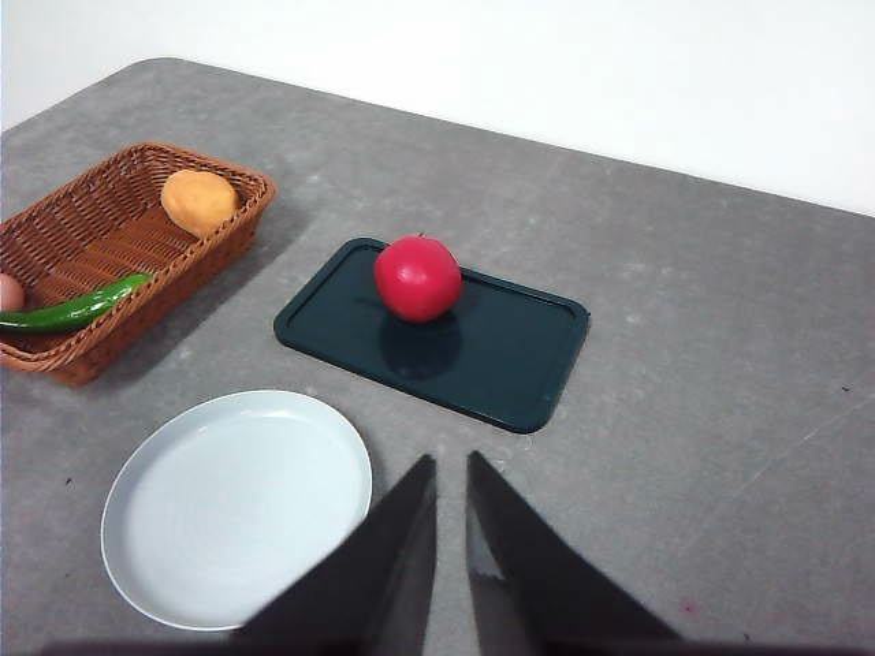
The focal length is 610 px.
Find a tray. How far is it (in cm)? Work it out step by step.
Pixel: (506, 358)
Edge pixels: (309, 280), (568, 376)
Span in the image = sqrt((568 - 309)**2 + (376 - 280)**2) = 276 px
Real span ~ 26.8 cm
Depth = focal length * real span / span in the image = 610 * 26.8 / 276 = 59.2 cm
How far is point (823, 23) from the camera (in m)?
0.606
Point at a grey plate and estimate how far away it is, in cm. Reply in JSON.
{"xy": [235, 507], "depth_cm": 44.5}
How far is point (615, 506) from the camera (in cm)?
45.6
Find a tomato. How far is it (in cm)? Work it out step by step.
Pixel: (417, 278)
Edge pixels: (394, 242), (442, 315)
Span in the image = sqrt((442 - 394)**2 + (315 - 242)**2) = 87 px
Real span ~ 7.8 cm
Depth = focal length * real span / span in the image = 610 * 7.8 / 87 = 54.7 cm
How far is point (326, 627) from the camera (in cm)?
6.8
